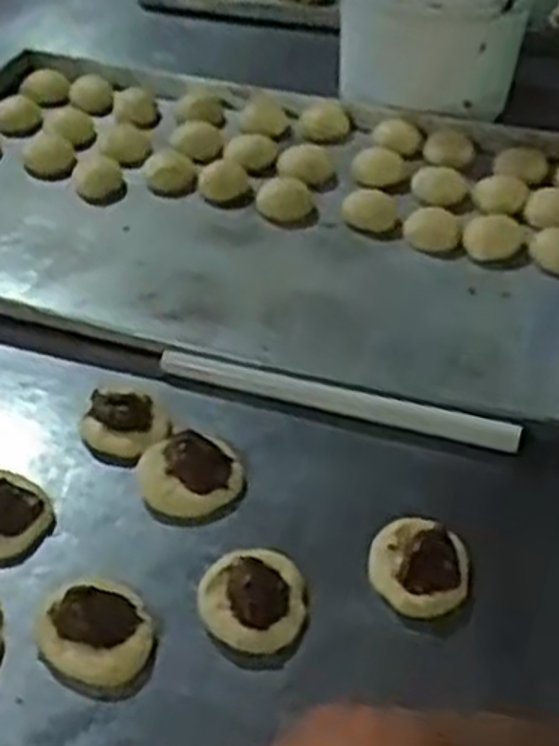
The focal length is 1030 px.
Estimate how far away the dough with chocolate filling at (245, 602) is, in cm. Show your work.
Edges: (196, 602), (307, 602)
True size ≈ 7.3 cm
Size in pixels = 307 − 196 = 111 px
Distance from the camera = focal length × true size ÷ size in pixels = 1030 × 7.3 ÷ 111 = 67.7 cm
